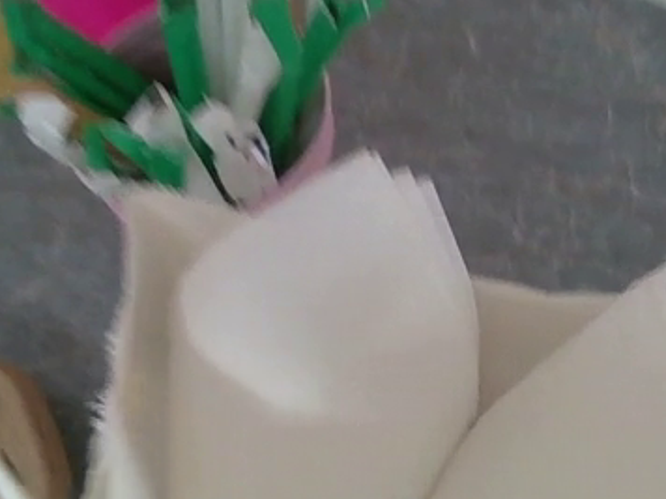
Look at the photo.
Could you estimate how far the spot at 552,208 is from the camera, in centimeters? Roughly 44.7 centimeters.
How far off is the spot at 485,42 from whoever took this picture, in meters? I'd estimate 0.497 meters.
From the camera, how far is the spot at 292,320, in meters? 0.140 meters or so.
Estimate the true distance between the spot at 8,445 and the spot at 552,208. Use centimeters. It's about 32.7 centimeters.
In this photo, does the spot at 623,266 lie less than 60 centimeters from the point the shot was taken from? yes
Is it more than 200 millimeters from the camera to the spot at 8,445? yes
